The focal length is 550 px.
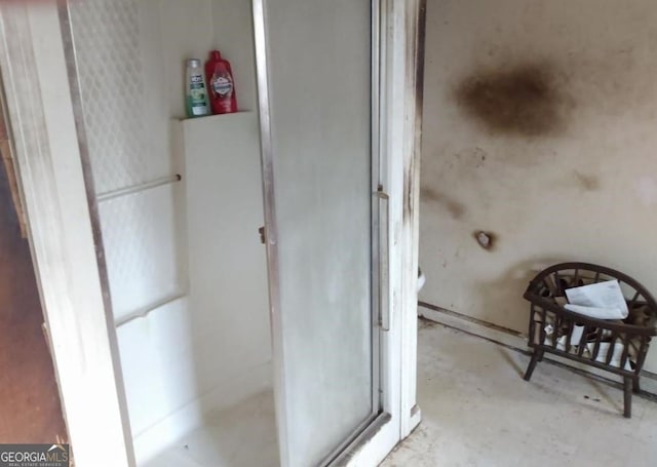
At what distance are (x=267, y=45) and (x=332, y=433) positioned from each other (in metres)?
1.18

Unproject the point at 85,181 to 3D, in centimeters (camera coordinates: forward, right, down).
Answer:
(89, -39, -8)

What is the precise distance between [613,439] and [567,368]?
45cm

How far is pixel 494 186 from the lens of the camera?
8.14 ft

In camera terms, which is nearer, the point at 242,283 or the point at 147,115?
the point at 147,115

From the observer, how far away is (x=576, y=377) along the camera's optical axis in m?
2.38

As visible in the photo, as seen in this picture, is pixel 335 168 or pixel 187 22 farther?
pixel 187 22

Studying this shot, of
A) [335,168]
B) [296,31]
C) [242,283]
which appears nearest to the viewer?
[296,31]

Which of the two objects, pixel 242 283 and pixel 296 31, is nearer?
pixel 296 31

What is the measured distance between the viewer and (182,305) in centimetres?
200

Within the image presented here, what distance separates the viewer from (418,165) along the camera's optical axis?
69.5 inches

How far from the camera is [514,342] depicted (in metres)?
2.61

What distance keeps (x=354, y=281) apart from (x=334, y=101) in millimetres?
553

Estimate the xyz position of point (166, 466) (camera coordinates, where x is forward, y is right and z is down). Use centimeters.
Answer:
(193, -56, 81)

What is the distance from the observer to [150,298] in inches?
75.9

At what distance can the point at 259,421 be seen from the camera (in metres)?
2.15

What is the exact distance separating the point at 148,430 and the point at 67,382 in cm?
114

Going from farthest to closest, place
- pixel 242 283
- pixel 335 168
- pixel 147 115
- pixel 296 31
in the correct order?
pixel 242 283 → pixel 147 115 → pixel 335 168 → pixel 296 31

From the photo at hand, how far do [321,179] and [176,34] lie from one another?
803 mm

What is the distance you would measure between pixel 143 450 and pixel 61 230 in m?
1.34

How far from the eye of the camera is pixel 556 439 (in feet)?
6.64

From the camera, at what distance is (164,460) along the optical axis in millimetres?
1958

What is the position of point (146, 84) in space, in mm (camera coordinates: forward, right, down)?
(1771, -582, -475)
